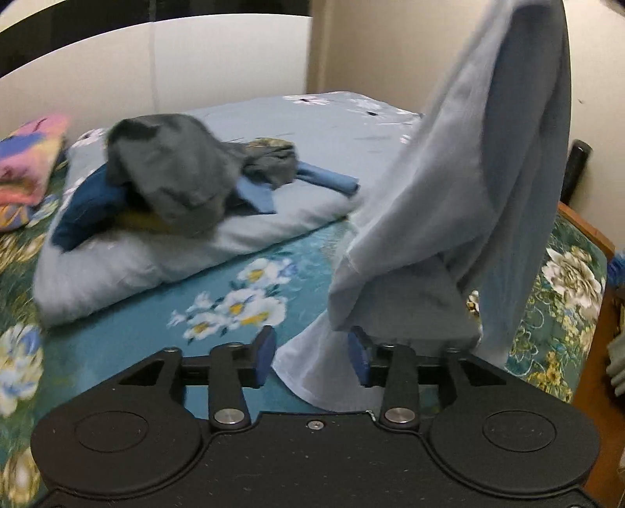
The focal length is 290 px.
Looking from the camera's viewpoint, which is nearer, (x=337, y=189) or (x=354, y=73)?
(x=337, y=189)

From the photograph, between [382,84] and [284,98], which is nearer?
[284,98]

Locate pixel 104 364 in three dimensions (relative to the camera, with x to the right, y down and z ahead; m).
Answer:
(-0.324, 0.157, 0.334)

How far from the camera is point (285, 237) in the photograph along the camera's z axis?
1.814ft

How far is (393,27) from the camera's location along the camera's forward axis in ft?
6.633

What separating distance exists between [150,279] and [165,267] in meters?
0.034

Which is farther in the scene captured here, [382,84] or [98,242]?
[382,84]

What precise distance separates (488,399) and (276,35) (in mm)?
2029

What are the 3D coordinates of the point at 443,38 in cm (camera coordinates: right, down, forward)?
(102.7, -183.0, 171.6)

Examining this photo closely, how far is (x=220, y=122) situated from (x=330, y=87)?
2.699 metres

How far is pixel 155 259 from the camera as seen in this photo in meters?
0.428

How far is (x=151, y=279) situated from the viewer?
1.404ft

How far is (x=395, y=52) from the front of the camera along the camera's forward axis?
2.155 metres

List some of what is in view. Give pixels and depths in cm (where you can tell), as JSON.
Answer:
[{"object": "green floral sheet", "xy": [219, 313], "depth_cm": 43.4}, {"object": "light blue garment", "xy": [461, 184]}]

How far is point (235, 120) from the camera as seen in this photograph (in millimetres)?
1020

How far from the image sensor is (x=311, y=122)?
101.2cm

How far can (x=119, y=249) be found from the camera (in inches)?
16.47

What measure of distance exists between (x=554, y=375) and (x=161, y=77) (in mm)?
1976
